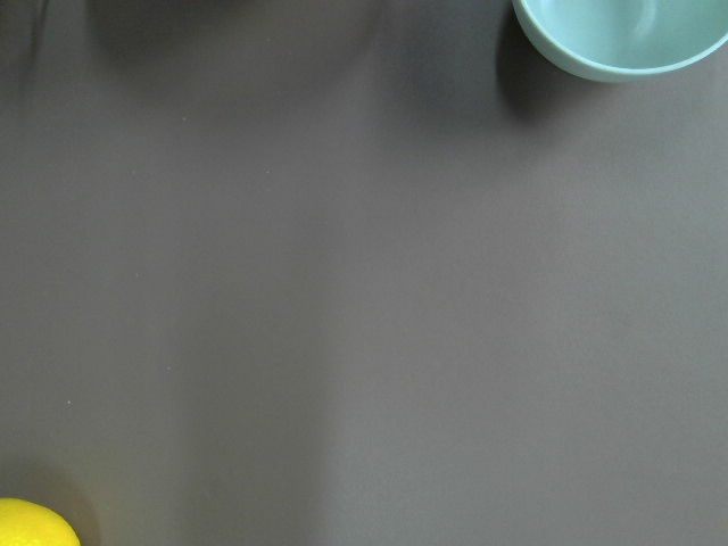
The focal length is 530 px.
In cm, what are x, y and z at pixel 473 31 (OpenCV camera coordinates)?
(6.9, -15.4, 33.7)

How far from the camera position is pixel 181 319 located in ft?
1.127

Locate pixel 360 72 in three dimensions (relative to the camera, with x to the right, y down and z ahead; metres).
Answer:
(-0.004, -0.129, 0.340)

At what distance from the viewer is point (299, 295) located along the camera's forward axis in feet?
1.112

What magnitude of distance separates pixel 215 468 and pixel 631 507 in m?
0.261

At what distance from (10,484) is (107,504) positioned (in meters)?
0.068

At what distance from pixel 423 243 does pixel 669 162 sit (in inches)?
6.30

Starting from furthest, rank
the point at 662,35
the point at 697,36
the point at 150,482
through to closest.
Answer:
the point at 150,482 → the point at 662,35 → the point at 697,36

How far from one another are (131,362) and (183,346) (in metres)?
0.037

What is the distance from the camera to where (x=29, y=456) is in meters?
0.347

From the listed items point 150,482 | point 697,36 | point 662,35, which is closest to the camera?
point 697,36

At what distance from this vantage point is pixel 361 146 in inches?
13.35

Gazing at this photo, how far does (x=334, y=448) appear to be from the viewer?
0.335m

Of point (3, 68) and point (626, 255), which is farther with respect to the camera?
point (3, 68)

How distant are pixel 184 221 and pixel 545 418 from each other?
26.2cm

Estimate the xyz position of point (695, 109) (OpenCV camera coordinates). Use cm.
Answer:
(20.5, -10.1, 32.6)

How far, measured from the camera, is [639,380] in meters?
0.324

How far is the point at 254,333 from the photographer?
1.116 feet

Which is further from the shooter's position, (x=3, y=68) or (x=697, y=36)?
(x=3, y=68)

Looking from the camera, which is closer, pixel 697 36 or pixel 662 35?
pixel 697 36

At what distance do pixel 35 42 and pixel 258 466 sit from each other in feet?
1.055

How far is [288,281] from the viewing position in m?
0.340

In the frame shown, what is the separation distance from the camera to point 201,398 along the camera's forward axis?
341mm
